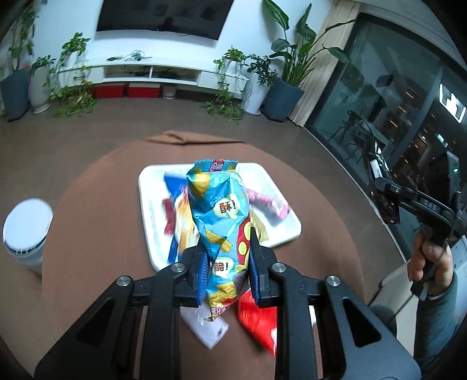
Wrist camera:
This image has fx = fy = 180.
Give your best guess for how wide the light blue chip bag @ (218, 197) is.
(A) 2.6 centimetres
(B) 0.7 centimetres
(C) 1.3 centimetres
(D) 5.1 centimetres
Answer: A
In terms of depth, which comes first from the camera: the white cylindrical container @ (255, 91) or the light blue chip bag @ (218, 197)?
(A) the light blue chip bag
(B) the white cylindrical container
Answer: A
